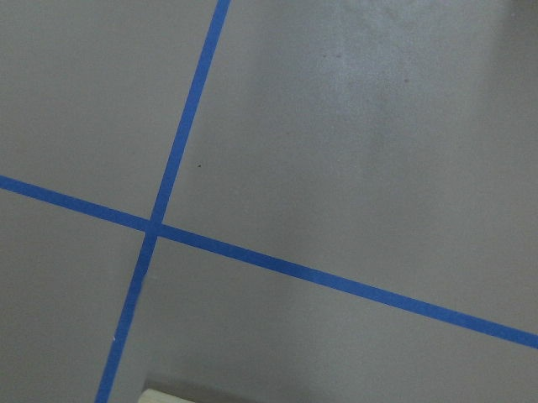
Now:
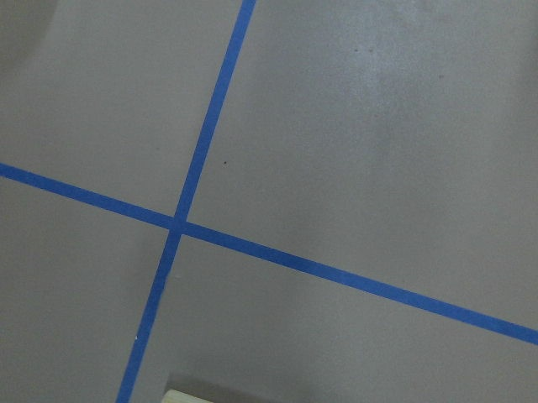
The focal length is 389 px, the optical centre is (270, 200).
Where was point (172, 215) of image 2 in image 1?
[148, 217]
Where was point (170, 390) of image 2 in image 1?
[148, 390]
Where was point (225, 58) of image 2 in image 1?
[199, 64]
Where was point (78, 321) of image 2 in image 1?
[57, 323]
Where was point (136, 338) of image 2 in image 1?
[114, 339]
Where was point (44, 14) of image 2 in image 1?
[21, 23]
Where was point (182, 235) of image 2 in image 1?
[159, 237]
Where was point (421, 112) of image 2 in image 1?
[388, 115]
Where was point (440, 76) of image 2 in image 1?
[406, 81]
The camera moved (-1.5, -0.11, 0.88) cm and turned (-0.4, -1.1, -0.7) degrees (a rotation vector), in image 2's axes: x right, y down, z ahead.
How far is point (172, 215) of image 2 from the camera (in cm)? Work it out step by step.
In image 1: (148, 217)
Lens distortion: small
With the camera's turn undone = (148, 217) rotated by (0.4, 1.1, 0.7) degrees = (156, 213)
Parallax in x = 156 - 172 = -16 px
Pixels from centre = 156 - 270 = -114 px
Depth = (focal length * move right - pixels from centre * move ahead) / parallax = (389 * (-1.5) - (-114) * 0.88) / (-16) = (-583.5 - (-100.32)) / (-16) = -483.18 / (-16) = 30.2 cm
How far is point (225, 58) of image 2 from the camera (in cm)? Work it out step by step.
In image 1: (199, 64)
Lens distortion: small
With the camera's turn undone = (199, 64) rotated by (0.4, 1.1, 0.7) degrees = (208, 61)
Parallax in x = 208 - 225 = -17 px
Pixels from centre = 208 - 270 = -62 px
Depth = (focal length * move right - pixels from centre * move ahead) / parallax = (389 * (-1.5) - (-62) * 0.88) / (-17) = (-583.5 - (-54.56)) / (-17) = -528.94 / (-17) = 31.1 cm
